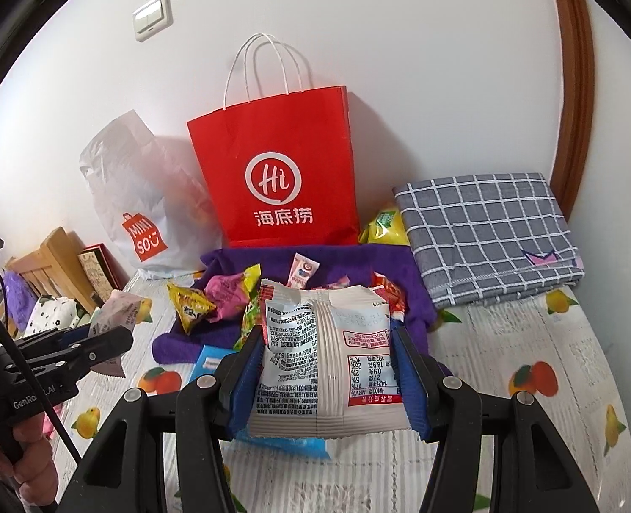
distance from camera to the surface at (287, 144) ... 0.328 meters.
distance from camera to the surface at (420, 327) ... 0.272 meters.
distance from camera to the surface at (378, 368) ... 0.094 meters.
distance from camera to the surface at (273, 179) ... 0.362 meters.
